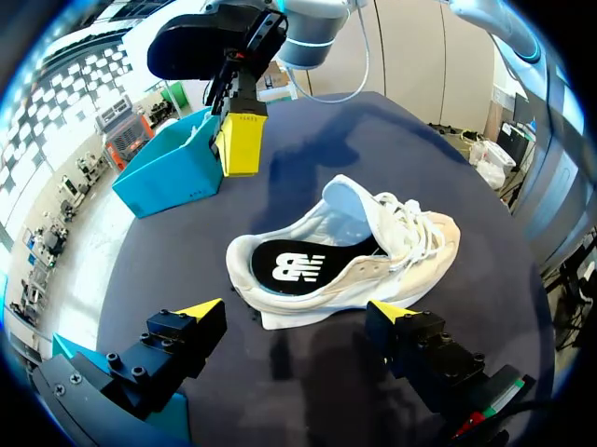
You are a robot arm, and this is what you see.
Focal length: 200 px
[request] Pushing a blind up over this picture from the bottom, which disappears first: the white logo or the tongue?
[reply] the white logo
[request] Which is nearer to bumping into the bottom border of the picture: the tongue or the white logo?
[reply] the white logo
